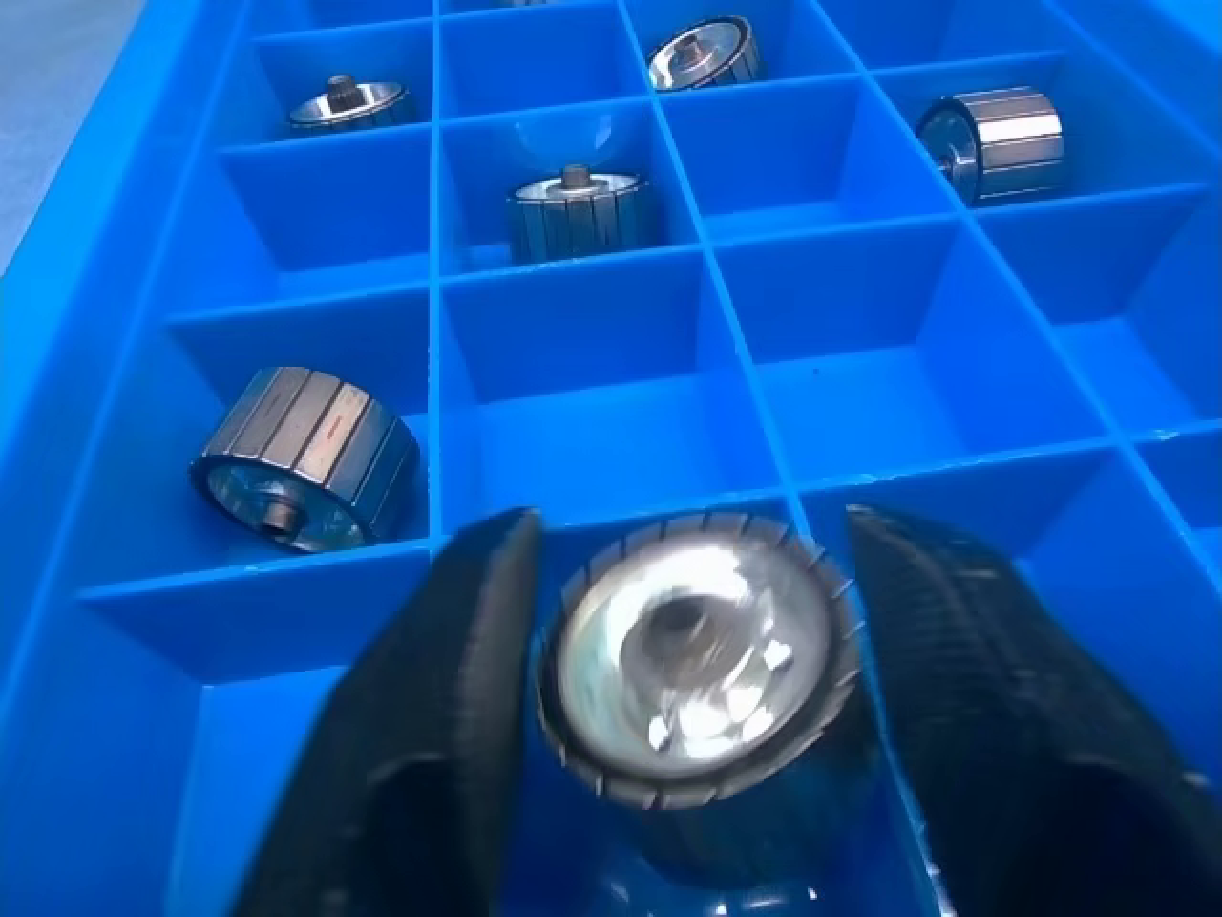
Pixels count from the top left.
Would you say the ribbed roller at 308,459 is wider than 2 in? No.
How far off is the ribbed roller at 308,459 from whoever took this picture? Maybe 4.6 in.
How far does the camera sit from the blue tray at 833,335? The depth is 6.2 in.
